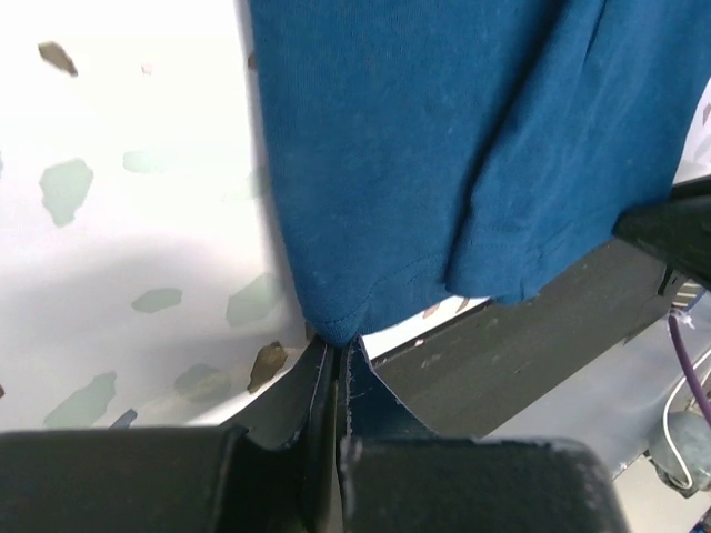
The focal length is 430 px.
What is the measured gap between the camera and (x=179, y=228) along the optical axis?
103mm

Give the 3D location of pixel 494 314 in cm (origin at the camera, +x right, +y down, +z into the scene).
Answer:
(6.3, 2.1, 20.7)

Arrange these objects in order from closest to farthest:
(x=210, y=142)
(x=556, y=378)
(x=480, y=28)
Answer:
(x=210, y=142) < (x=480, y=28) < (x=556, y=378)

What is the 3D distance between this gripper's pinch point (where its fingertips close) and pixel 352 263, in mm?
30

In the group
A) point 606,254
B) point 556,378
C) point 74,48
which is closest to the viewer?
point 74,48

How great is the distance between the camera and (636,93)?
0.175 metres

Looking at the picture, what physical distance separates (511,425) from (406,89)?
243 mm

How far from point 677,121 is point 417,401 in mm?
175

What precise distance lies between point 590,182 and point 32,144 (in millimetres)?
195

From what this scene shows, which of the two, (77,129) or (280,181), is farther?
(280,181)

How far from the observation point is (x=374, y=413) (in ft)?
0.263

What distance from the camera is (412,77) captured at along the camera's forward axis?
114 millimetres

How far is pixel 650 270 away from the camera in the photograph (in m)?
0.297

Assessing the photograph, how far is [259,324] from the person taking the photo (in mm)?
131

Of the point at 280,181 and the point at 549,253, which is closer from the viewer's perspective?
the point at 280,181

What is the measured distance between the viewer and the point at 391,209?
0.438 ft

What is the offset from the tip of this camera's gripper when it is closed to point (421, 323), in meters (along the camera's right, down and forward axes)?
(0.032, -0.002, 0.030)

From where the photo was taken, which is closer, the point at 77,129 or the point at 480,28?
the point at 77,129

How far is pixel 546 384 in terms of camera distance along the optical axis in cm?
28.4

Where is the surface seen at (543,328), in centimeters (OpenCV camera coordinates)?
(10.2, 3.3, 24.2)

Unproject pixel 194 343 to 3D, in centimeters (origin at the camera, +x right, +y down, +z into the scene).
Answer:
(-4.7, 2.1, 12.1)

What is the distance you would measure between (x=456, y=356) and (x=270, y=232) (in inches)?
4.78

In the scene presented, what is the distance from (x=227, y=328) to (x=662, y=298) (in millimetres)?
350

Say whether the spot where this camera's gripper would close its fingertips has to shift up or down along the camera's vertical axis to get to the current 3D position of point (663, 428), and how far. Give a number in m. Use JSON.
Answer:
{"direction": "down", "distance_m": 0.201}

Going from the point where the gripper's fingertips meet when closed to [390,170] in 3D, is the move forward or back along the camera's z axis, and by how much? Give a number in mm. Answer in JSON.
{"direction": "back", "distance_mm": 22}

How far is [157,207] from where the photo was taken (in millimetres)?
98

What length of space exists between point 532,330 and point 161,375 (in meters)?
0.189
